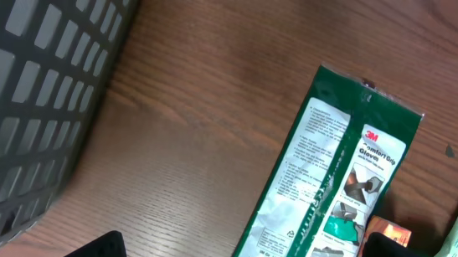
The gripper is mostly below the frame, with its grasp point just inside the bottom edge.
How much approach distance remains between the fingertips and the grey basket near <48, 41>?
11.0 centimeters

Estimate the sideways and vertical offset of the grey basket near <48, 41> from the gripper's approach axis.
12.0 centimeters left, 6.0 centimeters up

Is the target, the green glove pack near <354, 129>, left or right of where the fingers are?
right

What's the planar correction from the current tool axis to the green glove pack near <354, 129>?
12.9 centimeters right, 4.3 centimeters down

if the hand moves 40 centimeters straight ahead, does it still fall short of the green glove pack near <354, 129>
no

